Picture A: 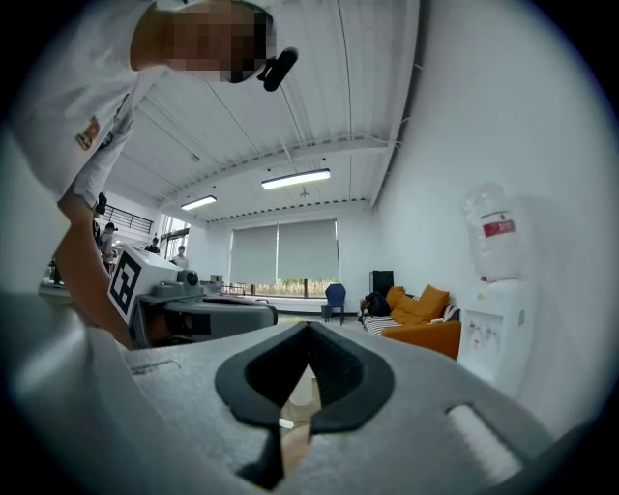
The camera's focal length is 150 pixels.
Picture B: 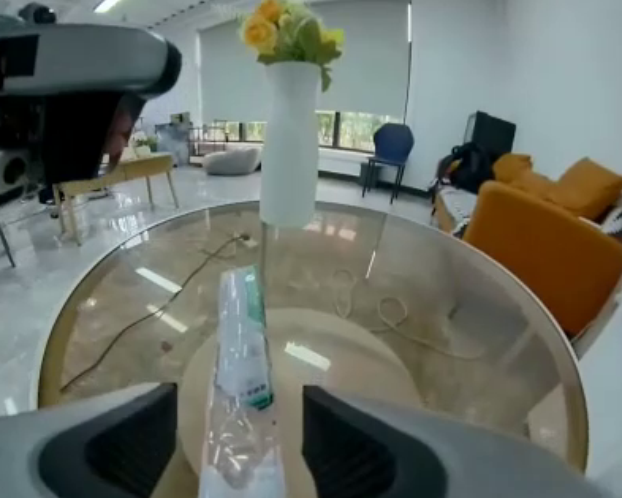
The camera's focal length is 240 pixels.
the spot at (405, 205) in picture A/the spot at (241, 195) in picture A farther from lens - The spot at (241, 195) in picture A
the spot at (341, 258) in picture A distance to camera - 3.87 m
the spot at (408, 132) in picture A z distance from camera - 1.43 m
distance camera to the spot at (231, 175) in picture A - 2.39 m
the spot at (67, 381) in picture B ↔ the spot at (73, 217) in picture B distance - 1.65 m
